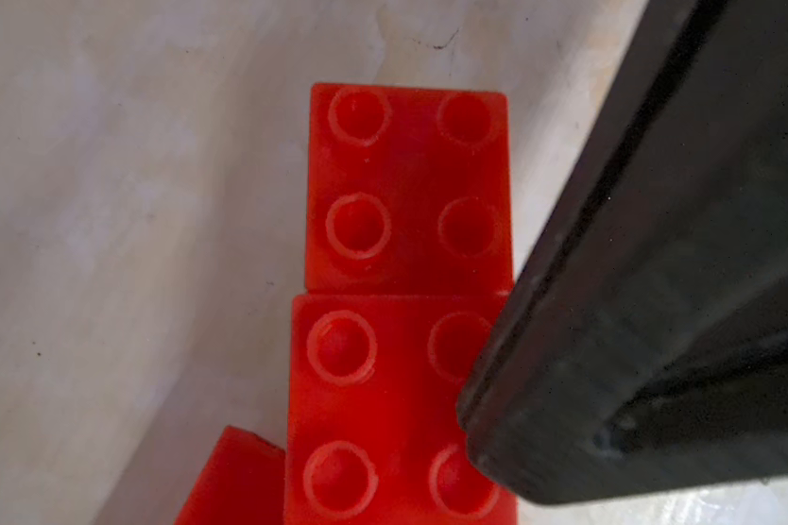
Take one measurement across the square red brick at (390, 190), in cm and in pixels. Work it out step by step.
Physical size ≈ 3.1 cm
Edges: (308, 188), (510, 194)
Size in the image = √((510 - 308)² + (194 - 188)²) = 202 px
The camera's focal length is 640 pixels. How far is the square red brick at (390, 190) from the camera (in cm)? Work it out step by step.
Distance from the camera = focal length · physical size / size in the image = 640 · 3.1 / 202 = 9.8 cm
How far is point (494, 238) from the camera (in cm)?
9.7
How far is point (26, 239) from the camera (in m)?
0.15
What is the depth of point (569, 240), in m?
0.07
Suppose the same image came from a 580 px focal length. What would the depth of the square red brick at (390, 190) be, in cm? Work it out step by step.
Distance from the camera = focal length · physical size / size in the image = 580 · 3.1 / 202 = 8.9 cm
